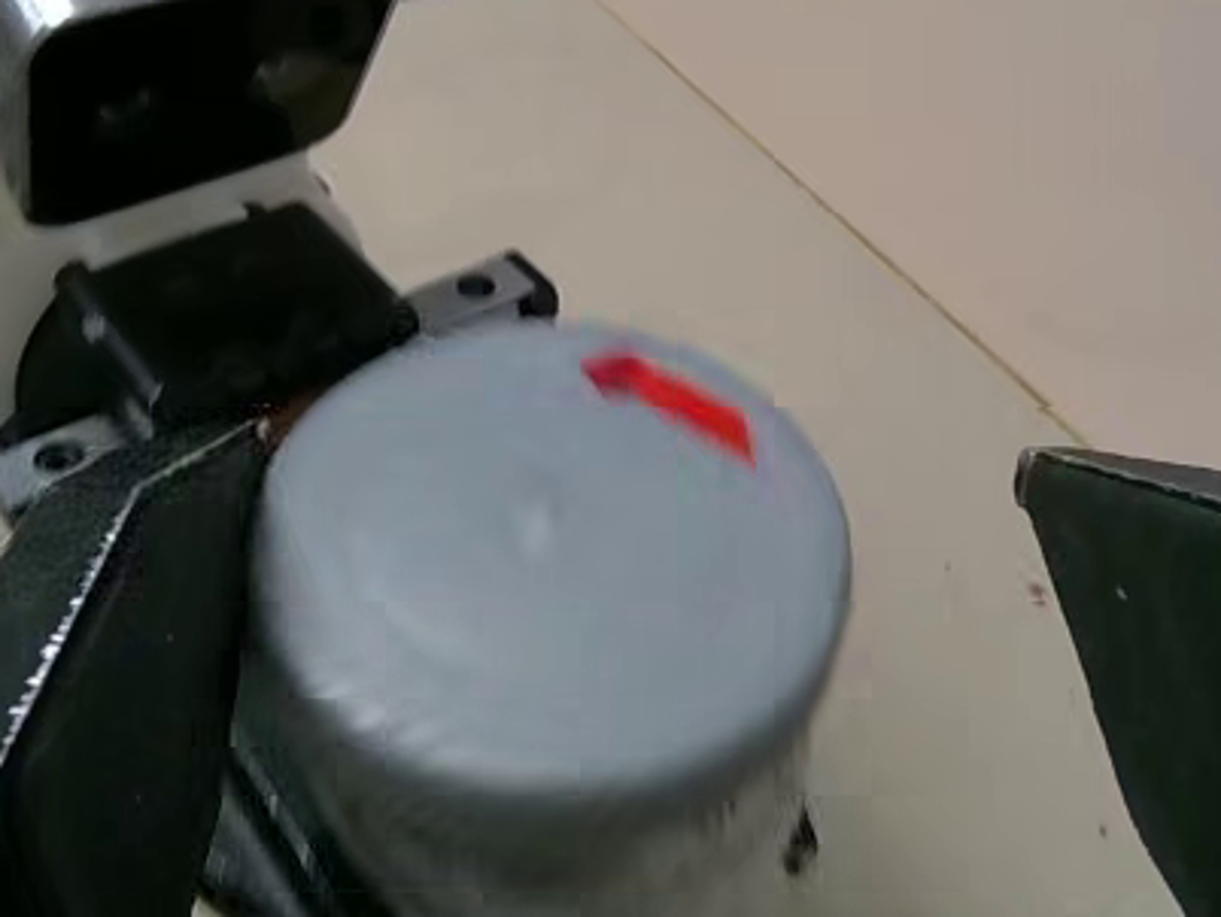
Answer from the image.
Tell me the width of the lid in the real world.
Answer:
Approx. 46 mm
